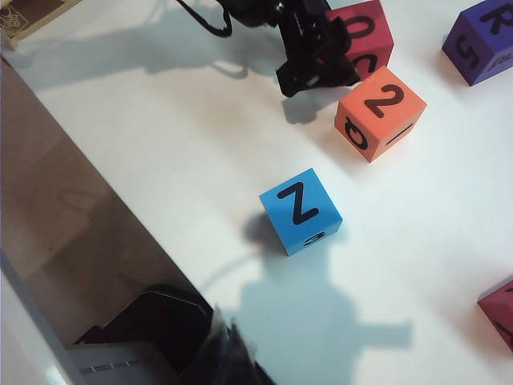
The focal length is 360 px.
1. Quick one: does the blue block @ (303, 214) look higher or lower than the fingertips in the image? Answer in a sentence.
In the image, the blue block @ (303, 214) appears higher than the fingertips.
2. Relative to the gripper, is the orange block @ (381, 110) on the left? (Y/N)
N
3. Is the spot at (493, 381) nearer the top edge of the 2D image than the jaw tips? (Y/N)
N.
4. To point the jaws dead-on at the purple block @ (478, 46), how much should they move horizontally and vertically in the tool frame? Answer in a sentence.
Move 19.2cm right and 2.3cm up to align with the purple block @ (478, 46).
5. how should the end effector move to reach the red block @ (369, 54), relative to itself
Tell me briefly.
9.9cm right, 1.6cm up and 27.9cm forward.
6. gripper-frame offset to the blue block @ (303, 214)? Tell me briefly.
Go 3.9cm right, 8.4cm down and 17.4cm forward.
